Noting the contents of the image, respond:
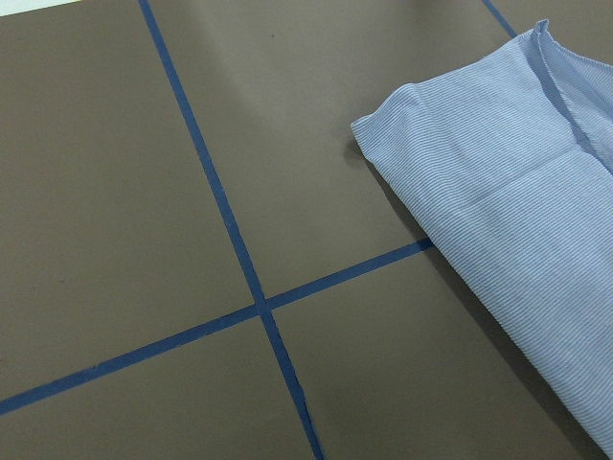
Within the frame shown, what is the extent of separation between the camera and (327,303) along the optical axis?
37.1 cm

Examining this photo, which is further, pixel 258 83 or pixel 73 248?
pixel 258 83

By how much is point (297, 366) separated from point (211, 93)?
0.920 feet

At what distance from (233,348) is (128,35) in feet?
1.15

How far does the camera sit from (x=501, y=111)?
0.47 m

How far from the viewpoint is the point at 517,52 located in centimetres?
50.6

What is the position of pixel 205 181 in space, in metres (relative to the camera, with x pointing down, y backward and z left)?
(-0.047, -0.408, 0.093)

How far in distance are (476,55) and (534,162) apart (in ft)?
0.51

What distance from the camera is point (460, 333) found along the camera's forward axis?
1.218 feet

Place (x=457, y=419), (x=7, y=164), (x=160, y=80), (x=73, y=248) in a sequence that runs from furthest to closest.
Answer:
(x=160, y=80) → (x=7, y=164) → (x=73, y=248) → (x=457, y=419)

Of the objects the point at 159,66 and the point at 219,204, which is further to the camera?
the point at 159,66

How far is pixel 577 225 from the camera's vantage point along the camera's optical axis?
417 millimetres

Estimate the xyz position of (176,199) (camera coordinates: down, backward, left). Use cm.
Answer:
(-2.9, -39.7, 11.6)

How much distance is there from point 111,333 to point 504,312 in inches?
12.42

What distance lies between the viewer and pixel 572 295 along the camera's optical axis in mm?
383

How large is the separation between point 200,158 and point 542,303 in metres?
0.33

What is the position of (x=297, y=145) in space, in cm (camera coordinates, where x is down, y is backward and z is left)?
(-8.5, -43.4, 0.9)

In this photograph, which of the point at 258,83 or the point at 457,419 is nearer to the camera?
the point at 457,419

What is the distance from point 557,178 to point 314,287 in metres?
0.27

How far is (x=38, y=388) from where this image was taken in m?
0.32

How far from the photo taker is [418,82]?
48.5cm

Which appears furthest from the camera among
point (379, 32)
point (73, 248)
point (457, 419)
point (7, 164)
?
point (379, 32)

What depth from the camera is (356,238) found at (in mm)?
398
